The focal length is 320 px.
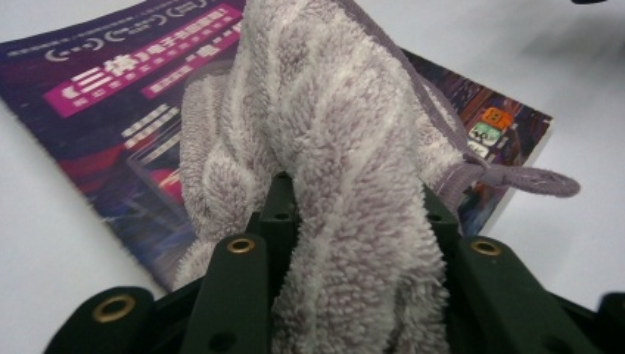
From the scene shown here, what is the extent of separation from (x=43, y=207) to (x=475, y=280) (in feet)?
0.563

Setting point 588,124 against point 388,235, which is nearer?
point 388,235

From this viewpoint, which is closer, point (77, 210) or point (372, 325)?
point (372, 325)

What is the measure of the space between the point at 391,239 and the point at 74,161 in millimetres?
150

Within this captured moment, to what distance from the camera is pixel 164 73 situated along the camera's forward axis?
184 mm

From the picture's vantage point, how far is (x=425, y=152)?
0.101 meters

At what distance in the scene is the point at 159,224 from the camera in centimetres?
12.7

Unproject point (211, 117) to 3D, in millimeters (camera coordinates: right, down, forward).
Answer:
(-41, -25, 133)

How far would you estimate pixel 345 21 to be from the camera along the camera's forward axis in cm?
9.0

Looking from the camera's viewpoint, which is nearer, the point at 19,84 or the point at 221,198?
the point at 221,198

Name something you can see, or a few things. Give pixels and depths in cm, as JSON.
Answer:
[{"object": "fluffy cloth", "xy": [347, 170], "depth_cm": 7.0}]

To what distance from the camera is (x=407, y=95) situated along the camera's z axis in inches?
3.16

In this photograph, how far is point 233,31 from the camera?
0.210 meters

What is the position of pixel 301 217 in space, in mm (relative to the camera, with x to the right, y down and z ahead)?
(-2, 10, 75)

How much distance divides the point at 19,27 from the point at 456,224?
30.6 cm

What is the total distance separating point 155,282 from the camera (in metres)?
0.109

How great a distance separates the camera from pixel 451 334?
0.215 ft

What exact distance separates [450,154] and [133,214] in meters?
0.122
